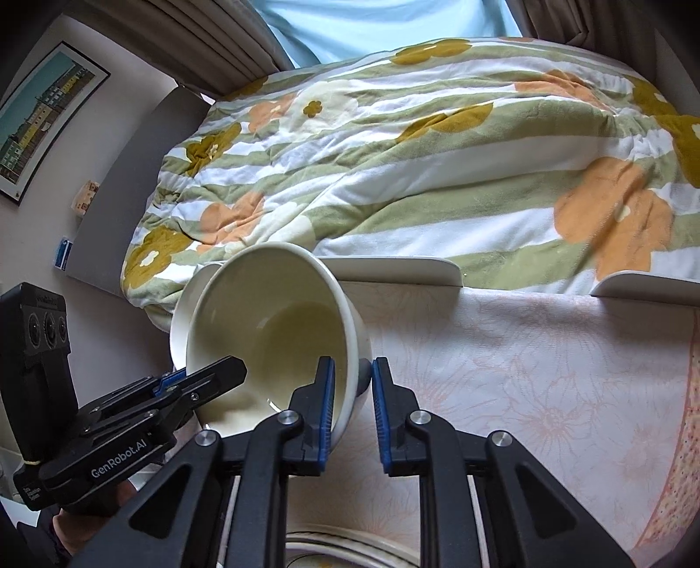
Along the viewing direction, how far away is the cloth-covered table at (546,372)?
135 millimeters.
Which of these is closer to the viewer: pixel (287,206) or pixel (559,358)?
Pixel (559,358).
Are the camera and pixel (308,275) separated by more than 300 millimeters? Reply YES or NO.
NO.
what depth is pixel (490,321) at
161 millimeters.
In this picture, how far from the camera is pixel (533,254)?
323 millimeters.
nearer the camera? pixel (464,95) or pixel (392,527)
Pixel (392,527).
